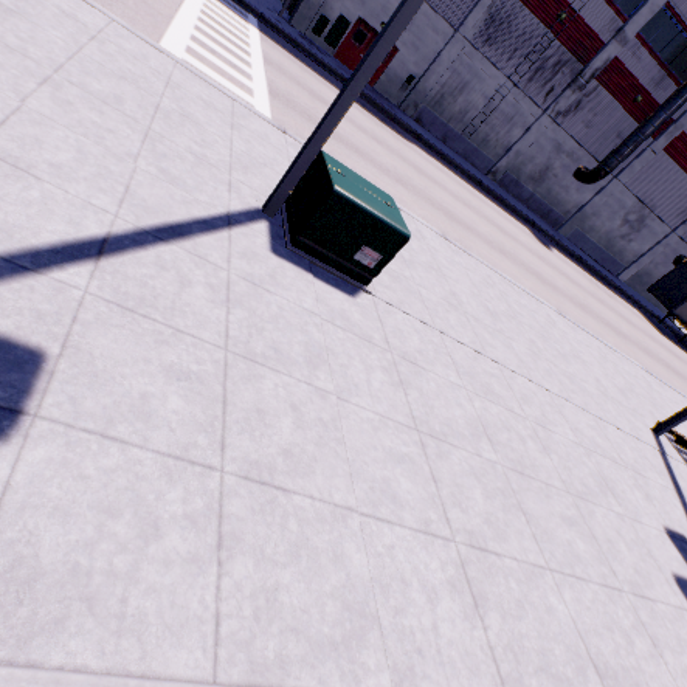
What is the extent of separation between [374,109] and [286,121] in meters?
14.3

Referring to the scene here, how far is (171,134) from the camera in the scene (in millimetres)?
6733

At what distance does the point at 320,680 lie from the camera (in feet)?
9.60

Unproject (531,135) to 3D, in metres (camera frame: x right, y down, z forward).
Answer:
(11.92, -13.45, 32.82)

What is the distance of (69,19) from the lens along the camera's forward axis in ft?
23.7

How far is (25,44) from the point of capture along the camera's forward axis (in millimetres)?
5799

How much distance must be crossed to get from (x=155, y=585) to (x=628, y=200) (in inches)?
1685

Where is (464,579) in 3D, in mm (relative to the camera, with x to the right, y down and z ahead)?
(1001, 1992, 4402)

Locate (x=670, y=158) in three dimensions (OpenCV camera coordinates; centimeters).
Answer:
(2227, -1278, 3601)

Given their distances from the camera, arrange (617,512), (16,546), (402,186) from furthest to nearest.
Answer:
1. (402,186)
2. (617,512)
3. (16,546)

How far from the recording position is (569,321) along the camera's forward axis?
1567 centimetres

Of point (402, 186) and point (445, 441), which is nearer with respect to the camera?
point (445, 441)

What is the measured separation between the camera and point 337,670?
3.04 meters

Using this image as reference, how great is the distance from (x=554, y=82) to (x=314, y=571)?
115 ft

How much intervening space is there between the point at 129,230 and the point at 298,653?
3807 millimetres

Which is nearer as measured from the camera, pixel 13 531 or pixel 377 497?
pixel 13 531

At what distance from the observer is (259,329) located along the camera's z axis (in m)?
4.90

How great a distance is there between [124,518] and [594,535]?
5.97 metres

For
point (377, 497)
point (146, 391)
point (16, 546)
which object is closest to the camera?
point (16, 546)

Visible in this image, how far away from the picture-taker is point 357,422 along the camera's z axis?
4.94 meters

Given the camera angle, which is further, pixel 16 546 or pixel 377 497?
pixel 377 497

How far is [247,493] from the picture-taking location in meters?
3.46

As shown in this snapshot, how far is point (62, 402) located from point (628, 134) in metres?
39.9
